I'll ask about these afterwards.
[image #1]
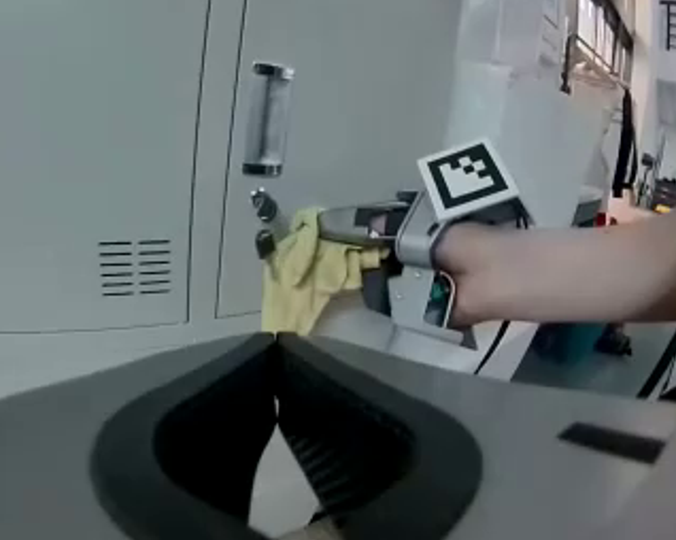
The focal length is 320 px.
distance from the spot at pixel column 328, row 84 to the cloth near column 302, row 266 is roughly 18.6 cm
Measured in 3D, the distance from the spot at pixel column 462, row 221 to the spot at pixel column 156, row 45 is 28.1 cm.
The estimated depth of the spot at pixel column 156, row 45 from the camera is 18.1 cm.
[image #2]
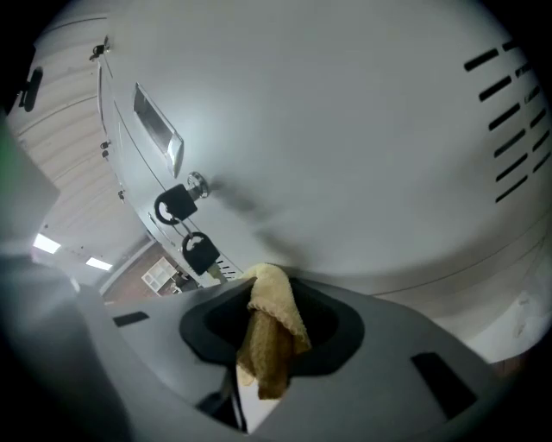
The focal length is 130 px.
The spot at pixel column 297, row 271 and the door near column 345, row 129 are 9.1 cm apart.
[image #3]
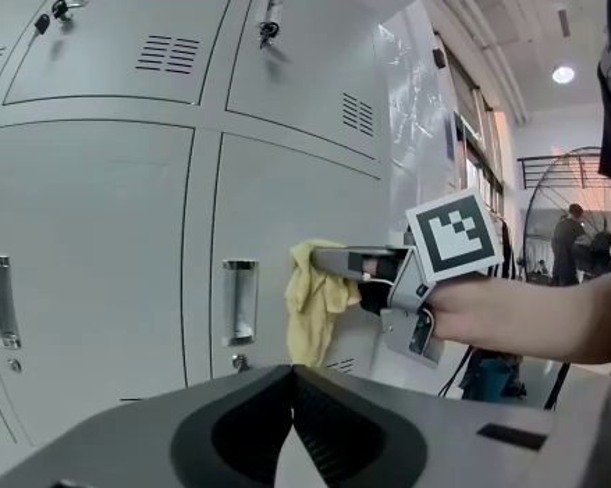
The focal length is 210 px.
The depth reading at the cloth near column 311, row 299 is 25.9 cm.
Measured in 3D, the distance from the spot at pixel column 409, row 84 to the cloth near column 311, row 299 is 72.9 cm.
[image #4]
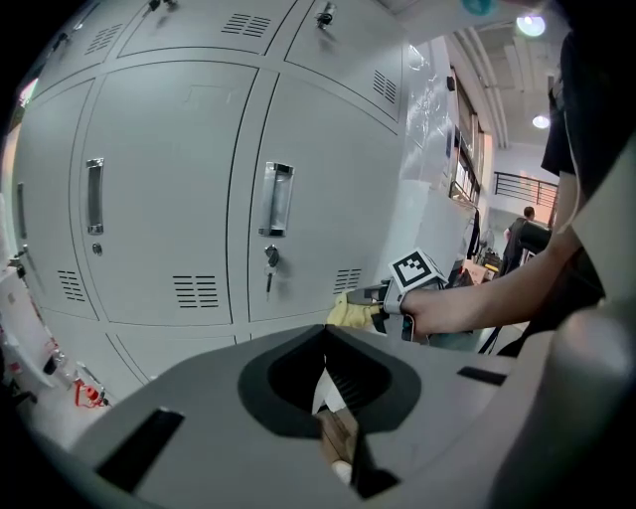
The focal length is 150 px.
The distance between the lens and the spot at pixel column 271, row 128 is 16.8 cm.
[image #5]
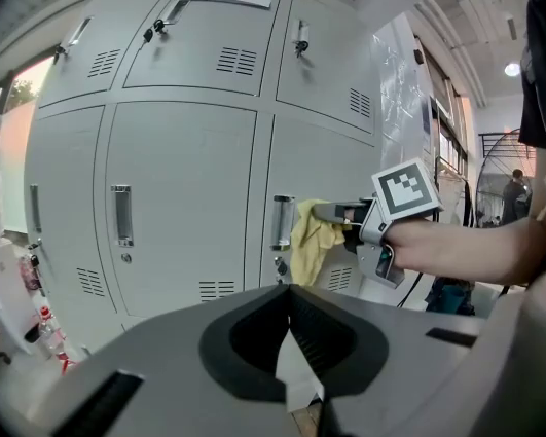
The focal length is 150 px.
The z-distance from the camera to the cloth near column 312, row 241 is 27.6 cm.
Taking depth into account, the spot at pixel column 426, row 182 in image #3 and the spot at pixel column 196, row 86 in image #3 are 62.3 cm apart.
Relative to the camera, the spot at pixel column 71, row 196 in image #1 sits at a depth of 20.3 cm.
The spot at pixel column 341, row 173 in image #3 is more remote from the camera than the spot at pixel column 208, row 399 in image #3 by 25.1 cm.
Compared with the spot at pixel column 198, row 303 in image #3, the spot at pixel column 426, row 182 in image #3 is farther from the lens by 38.1 cm.
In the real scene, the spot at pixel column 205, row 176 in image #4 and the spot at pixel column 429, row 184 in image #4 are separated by 41.6 cm, point to point.
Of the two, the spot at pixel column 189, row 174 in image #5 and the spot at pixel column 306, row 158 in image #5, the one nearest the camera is the spot at pixel column 189, row 174 in image #5.
